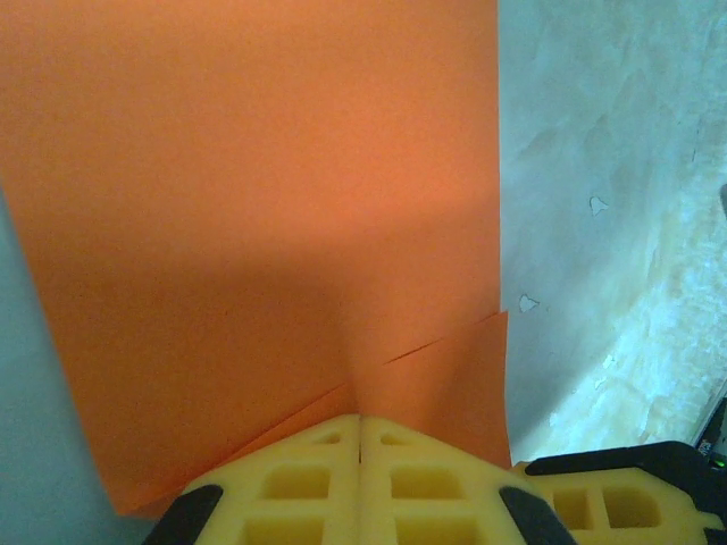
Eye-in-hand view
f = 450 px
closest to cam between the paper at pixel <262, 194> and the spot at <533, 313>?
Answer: The closer one is the paper at pixel <262, 194>.
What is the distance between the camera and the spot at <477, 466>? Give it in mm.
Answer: It's roughly 70 millimeters from the lens.
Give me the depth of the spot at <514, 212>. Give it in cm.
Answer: About 12.3 centimeters from the camera.
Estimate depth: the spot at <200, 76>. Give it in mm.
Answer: The camera is 63 millimeters from the spot at <200, 76>.
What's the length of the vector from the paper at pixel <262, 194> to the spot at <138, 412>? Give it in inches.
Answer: I get 1.5 inches.
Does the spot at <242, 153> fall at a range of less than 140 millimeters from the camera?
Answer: Yep.
